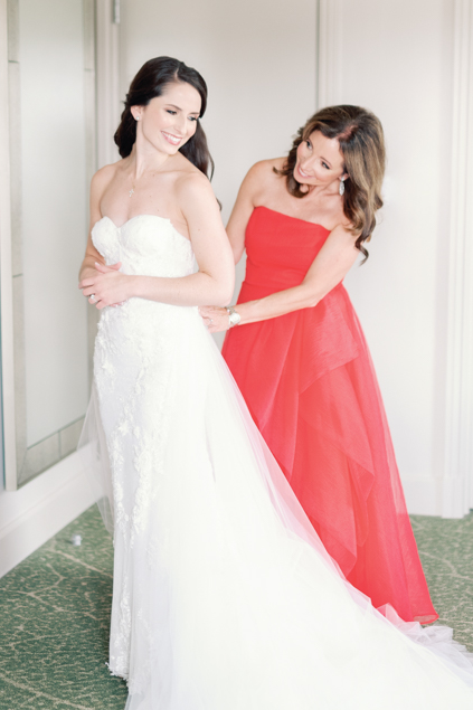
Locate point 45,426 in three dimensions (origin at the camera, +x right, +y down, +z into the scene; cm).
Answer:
(-73, 27, 397)

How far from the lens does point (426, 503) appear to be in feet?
14.4

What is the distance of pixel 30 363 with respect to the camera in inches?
150

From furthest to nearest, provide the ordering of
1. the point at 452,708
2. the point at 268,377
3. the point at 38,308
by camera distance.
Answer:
1. the point at 38,308
2. the point at 268,377
3. the point at 452,708

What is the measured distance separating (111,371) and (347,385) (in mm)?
784

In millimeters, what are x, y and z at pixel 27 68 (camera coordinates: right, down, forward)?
(-746, -1022, 3646)

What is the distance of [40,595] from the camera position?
353cm

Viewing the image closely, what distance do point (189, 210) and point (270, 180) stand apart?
68cm

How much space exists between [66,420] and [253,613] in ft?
6.12

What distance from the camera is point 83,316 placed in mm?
4338

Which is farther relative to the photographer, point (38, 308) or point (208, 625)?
point (38, 308)

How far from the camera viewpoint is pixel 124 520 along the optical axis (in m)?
2.77

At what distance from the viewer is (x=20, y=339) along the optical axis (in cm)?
372

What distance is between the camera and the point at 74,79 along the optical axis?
13.4 ft

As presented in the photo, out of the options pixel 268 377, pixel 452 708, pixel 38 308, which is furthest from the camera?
pixel 38 308

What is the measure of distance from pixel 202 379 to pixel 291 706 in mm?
829

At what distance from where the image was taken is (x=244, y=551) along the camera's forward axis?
2.56 m

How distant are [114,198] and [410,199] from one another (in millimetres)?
1851

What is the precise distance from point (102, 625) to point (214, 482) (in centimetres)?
94

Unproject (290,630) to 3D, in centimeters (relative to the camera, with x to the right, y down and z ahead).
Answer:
(13, 67, 253)

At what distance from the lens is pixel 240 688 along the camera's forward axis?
244 cm

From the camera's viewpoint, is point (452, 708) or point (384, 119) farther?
point (384, 119)
